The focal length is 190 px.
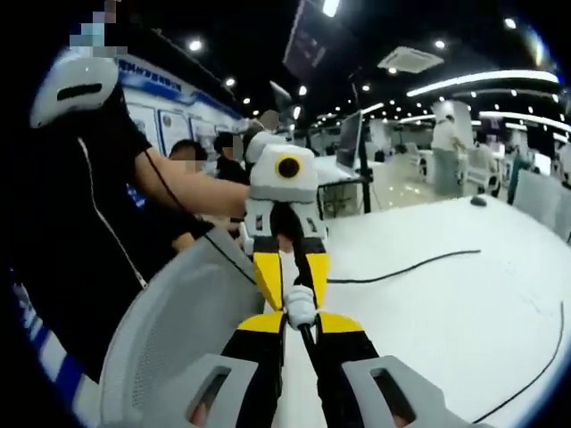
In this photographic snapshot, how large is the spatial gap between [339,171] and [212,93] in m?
3.40

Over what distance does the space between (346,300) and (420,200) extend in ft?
11.31

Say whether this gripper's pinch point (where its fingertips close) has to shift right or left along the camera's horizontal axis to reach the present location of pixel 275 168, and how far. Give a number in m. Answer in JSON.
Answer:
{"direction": "left", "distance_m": 0.023}

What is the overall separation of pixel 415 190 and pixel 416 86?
3.07 m

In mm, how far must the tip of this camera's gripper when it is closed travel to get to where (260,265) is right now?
44

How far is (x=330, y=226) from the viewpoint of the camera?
0.65 m

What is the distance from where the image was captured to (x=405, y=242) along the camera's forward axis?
0.47 m

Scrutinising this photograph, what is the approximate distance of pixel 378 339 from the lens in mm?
232

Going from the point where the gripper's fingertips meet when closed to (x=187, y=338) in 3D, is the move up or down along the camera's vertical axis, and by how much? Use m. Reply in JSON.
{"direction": "down", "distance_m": 0.101}

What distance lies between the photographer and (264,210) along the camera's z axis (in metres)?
0.21

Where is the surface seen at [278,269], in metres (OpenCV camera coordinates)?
(-0.011, 0.038, 0.144)

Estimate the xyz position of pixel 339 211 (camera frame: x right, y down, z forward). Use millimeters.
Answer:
(657, -134, 2622)

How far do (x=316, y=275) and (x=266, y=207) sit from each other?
0.330 feet

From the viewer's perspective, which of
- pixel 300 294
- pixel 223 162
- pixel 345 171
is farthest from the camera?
pixel 223 162

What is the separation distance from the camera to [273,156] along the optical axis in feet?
0.63

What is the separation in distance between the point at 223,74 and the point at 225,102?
0.90 m

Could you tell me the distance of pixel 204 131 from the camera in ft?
8.59

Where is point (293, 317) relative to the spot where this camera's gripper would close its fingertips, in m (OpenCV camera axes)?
(-0.004, -0.001, -0.018)

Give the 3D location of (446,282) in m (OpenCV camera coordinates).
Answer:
(0.329, 0.131, 0.290)

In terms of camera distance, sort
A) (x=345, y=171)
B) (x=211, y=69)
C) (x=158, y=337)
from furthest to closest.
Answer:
(x=211, y=69)
(x=345, y=171)
(x=158, y=337)

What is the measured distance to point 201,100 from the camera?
2442 millimetres

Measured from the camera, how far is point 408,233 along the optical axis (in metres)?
0.51

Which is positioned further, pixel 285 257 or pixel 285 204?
pixel 285 257

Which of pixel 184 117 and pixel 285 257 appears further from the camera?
pixel 184 117

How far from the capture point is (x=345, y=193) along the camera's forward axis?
250.5 centimetres

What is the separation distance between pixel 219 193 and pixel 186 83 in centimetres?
301.4

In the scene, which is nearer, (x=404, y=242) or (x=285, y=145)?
(x=285, y=145)
